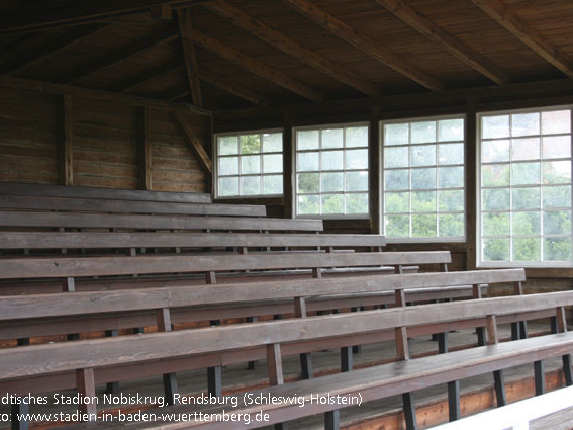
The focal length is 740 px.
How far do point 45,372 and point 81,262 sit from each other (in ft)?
3.43

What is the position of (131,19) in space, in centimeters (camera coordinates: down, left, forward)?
(-196, 155, 745)

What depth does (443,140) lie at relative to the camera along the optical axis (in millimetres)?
8432

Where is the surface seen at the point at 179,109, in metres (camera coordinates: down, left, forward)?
(-1.31, 1.34, 9.27)

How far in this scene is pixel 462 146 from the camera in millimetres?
8320

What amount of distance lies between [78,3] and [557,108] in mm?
4923

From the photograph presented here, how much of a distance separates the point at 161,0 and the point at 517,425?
4.97 m

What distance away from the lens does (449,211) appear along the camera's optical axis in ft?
27.4

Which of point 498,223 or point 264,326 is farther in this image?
point 498,223

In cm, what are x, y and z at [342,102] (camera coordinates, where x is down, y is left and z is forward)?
(-136, -67, 895)

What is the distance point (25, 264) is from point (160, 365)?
0.73 metres

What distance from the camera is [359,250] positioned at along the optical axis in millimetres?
8912

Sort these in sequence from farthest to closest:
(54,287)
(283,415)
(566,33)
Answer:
(566,33), (54,287), (283,415)

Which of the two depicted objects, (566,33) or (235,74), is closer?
(566,33)

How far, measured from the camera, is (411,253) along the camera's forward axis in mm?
5068

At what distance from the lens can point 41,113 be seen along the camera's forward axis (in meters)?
8.10

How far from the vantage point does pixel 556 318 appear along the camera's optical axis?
4710 mm

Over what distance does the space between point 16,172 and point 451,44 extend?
4.64 m

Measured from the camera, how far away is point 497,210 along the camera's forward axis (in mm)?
8066

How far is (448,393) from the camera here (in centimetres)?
338

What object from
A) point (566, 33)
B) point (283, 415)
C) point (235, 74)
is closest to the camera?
point (283, 415)

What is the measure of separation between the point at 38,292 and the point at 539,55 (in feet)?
18.7

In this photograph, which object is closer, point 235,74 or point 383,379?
point 383,379
